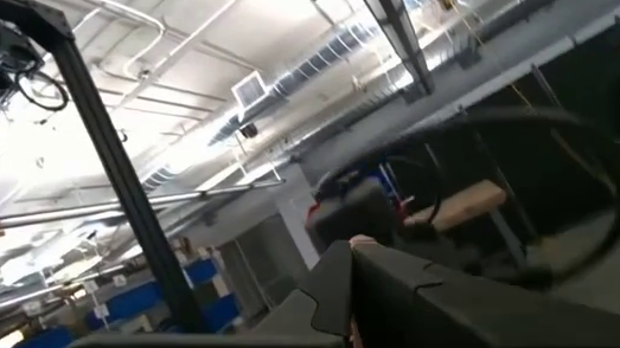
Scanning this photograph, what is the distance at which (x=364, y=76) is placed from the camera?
5129mm

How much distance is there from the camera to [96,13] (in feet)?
9.489

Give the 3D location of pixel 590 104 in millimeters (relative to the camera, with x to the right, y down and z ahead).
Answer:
(2844, -700, 3853)

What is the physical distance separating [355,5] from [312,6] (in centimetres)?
56.2

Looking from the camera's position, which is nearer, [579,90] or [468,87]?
[579,90]

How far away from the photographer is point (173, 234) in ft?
16.676

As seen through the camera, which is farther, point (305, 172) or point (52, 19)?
point (305, 172)

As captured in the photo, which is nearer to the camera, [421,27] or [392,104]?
[421,27]

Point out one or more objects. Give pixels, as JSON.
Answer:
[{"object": "drawstring", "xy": [355, 327]}]

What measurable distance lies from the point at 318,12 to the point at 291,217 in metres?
2.515

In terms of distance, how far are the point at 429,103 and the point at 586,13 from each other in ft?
5.995

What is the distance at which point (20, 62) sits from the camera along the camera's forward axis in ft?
8.404

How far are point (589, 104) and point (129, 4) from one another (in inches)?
171.38

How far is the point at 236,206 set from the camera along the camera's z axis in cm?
525.4

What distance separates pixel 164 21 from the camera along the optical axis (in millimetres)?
3232

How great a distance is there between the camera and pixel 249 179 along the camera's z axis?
5.310 metres

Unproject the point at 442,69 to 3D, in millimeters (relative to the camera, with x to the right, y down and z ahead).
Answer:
(1655, -1302, 4801)

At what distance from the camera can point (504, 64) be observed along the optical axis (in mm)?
4450
